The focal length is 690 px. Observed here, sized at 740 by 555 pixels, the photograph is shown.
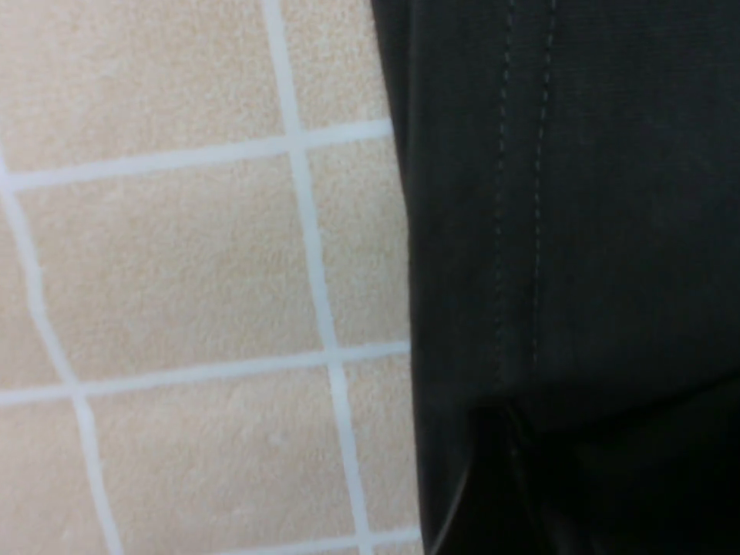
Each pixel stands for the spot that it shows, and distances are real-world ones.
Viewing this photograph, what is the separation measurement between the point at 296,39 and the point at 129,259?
47 millimetres

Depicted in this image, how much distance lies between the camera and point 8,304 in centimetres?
12.5

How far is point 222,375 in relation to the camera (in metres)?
0.128

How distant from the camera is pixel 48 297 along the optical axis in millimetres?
125

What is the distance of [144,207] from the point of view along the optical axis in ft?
0.391

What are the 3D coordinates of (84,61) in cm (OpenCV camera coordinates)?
(-4.6, -3.5, 11.3)

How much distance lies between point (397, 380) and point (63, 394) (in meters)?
0.062

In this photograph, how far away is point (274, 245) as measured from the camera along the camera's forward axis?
120mm

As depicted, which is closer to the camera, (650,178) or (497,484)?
(497,484)

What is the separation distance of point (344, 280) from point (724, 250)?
63mm

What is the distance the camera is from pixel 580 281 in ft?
0.382

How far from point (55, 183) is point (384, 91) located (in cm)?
5.7

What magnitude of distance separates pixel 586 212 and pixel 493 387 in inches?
1.33

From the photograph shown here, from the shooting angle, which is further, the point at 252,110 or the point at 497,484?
the point at 252,110

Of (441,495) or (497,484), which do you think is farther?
(441,495)

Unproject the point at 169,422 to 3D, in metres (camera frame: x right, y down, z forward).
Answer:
(-0.037, 0.027, 0.131)

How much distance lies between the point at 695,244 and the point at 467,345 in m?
0.041

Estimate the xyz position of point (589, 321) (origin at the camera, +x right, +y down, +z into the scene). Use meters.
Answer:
(0.037, 0.008, 0.118)

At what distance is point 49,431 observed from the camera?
0.133 metres

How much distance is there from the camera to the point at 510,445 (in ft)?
0.327

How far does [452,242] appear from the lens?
0.115 metres
